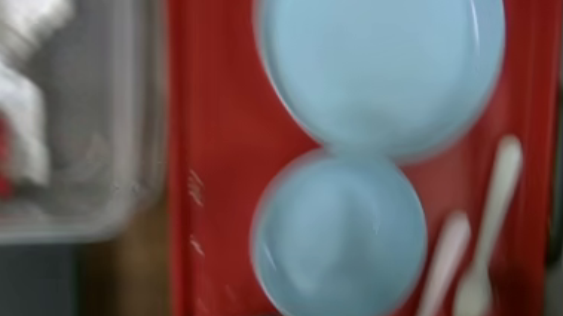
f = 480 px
Query: camera to pixel 284,123 distance pls
Give it in inches.
Result: Maybe 13.7 in.
Query: Is it the case that pixel 192,2 is closer to the camera than pixel 560,278?
Result: yes
Query: If you stretched a string from pixel 560,278 straight to pixel 192,2, how long would it be in inches?
Result: 14.1 in
Query: In terms of distance from the camera, does pixel 54,88 exceed pixel 367,28?
Result: no
Query: How far is it from pixel 220,2 over to pixel 367,28 in inches?
Result: About 4.2 in, straight-line.
Query: How far is pixel 220,2 from where the picture was taken in inches?
Result: 13.1 in.
Query: From where this photo was taken, how far away is pixel 116,205 in inches?
Result: It's 12.5 in away.
